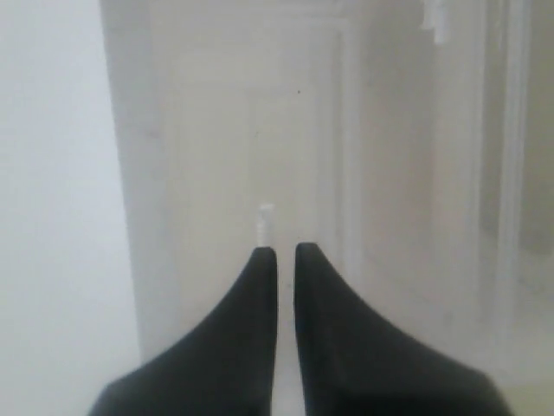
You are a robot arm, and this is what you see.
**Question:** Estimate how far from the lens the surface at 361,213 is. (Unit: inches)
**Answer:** 8.0 inches or so.

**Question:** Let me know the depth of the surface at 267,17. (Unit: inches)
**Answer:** 7.1 inches.

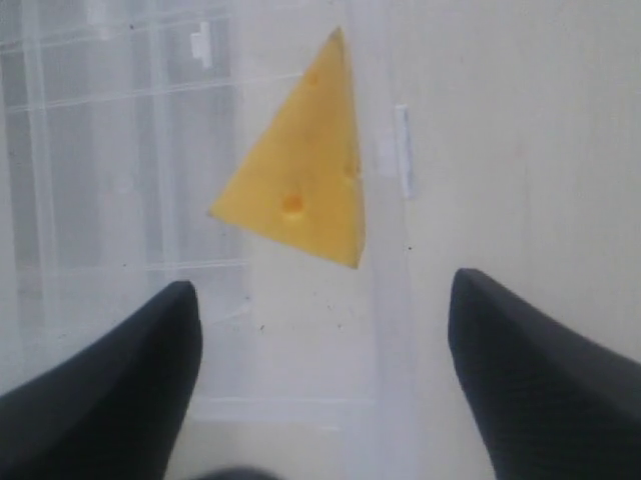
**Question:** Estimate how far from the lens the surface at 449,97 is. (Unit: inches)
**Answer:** 10.8 inches or so.

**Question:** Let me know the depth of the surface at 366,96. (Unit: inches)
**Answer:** 11.7 inches.

